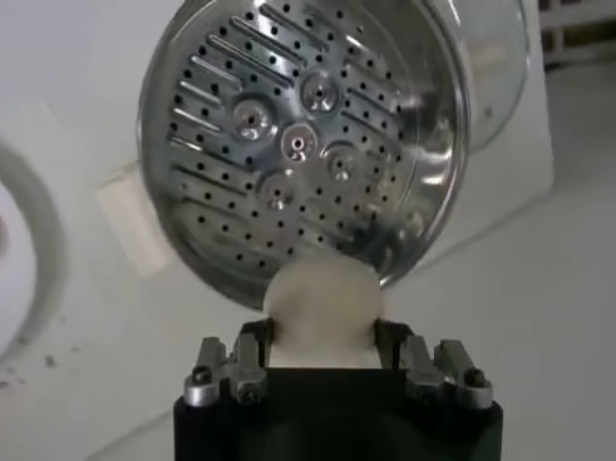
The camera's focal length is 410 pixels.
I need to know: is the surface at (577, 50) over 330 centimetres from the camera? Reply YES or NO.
NO

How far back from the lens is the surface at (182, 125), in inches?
14.2 inches

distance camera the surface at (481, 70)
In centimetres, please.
62.7 centimetres

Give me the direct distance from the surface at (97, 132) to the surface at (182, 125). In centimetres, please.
16.4 centimetres

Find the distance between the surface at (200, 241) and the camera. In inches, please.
15.5 inches

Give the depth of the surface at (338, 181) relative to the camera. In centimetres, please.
42.7 centimetres

